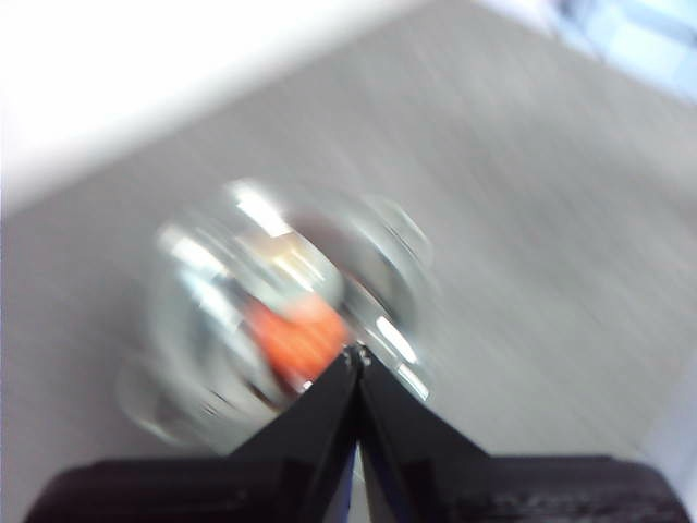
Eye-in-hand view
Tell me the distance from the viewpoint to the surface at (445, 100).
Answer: 827 mm
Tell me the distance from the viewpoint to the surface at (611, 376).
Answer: 550 mm
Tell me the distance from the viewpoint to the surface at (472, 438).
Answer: 509 mm
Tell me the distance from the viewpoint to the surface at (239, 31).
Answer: 863 mm
